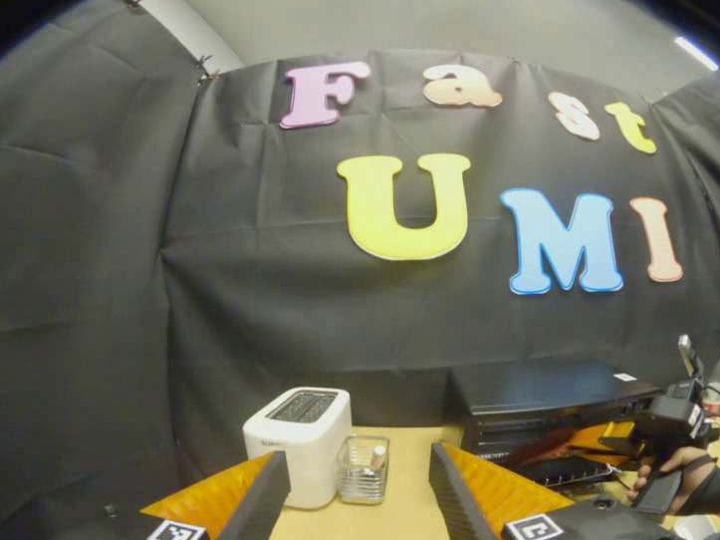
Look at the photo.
lens-to-spot at pixel 282,81 distance:
36.9 inches
the spot at pixel 301,214 camera depth:
32.7 inches
sensor-to-spot at pixel 320,298 distance:
31.2 inches
camera depth of the spot at pixel 504,407:
14.8 inches
the spot at pixel 360,328 camera distance:
30.6 inches
camera range to the spot at pixel 343,270:
31.3 inches
the spot at pixel 361,402 distance to camera:
29.7 inches
